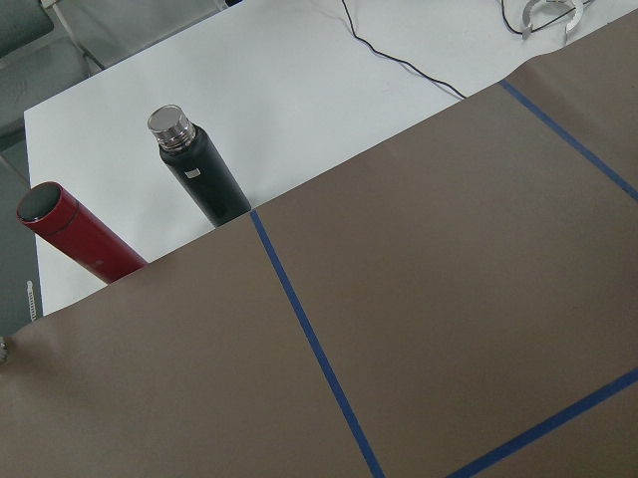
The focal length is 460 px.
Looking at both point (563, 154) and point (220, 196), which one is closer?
point (563, 154)

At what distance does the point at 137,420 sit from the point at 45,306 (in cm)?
37.1

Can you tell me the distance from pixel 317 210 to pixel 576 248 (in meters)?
0.310

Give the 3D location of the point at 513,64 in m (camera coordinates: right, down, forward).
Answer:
(0.342, -0.313, 0.815)

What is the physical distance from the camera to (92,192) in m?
0.892

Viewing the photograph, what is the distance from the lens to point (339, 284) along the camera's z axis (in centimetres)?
55.5

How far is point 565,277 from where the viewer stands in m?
0.498

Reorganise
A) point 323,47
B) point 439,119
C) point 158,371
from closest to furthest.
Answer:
point 158,371, point 439,119, point 323,47

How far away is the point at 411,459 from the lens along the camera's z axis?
0.443 meters

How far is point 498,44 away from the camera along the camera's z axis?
2.786 feet

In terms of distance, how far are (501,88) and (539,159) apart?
13.7 cm

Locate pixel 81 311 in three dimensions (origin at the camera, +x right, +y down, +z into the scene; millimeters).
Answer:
(-320, 93, 623)

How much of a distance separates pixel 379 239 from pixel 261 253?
153mm

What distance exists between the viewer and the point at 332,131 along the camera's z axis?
830mm

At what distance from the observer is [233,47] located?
1.028 m

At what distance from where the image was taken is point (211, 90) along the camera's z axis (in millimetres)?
967

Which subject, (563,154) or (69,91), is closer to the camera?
(563,154)

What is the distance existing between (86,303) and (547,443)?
1.880ft

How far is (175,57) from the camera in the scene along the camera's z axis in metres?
1.057

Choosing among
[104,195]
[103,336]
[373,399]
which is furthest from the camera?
[104,195]

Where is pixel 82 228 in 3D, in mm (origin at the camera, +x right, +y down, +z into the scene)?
(-305, -17, 595)

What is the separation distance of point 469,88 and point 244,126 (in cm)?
41.5

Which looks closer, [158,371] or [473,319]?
[473,319]
